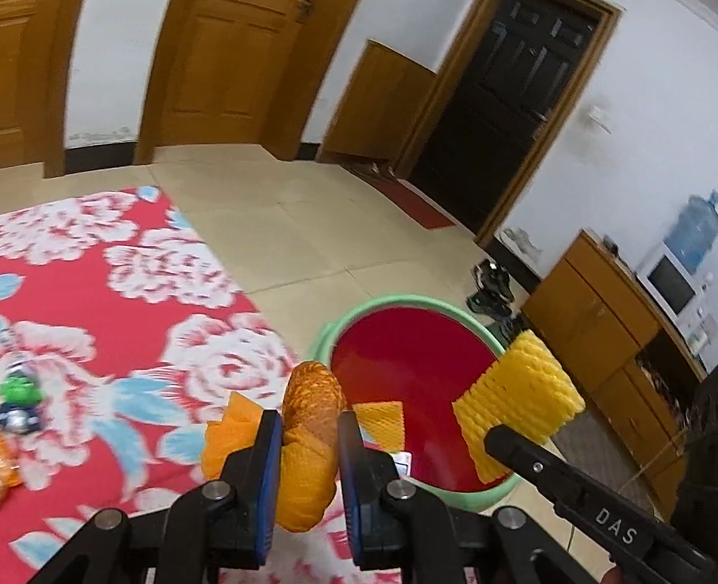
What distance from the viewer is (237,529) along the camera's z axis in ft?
0.199

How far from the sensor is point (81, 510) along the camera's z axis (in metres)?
0.113

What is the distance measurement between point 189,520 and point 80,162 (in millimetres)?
1750

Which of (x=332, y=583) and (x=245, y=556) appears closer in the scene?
(x=245, y=556)

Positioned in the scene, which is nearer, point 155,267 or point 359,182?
point 155,267

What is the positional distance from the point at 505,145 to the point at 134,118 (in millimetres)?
2226

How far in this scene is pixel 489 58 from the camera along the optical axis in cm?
212.1

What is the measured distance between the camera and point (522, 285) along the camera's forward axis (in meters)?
2.215

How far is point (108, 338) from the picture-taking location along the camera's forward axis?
19.4 centimetres

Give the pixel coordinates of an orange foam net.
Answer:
(310, 411)

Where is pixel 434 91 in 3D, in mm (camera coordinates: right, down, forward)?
(589, -1468, 2311)

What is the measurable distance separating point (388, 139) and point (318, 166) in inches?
25.24

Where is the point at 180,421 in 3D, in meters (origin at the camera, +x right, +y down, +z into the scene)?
(-0.101, 0.073, 0.178)

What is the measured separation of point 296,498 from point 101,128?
5.631ft

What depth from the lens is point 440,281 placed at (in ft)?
5.605

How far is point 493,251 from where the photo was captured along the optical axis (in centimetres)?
232.8

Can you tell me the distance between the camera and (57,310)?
0.187 m

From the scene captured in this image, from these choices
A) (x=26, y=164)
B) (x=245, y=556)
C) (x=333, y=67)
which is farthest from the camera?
(x=333, y=67)
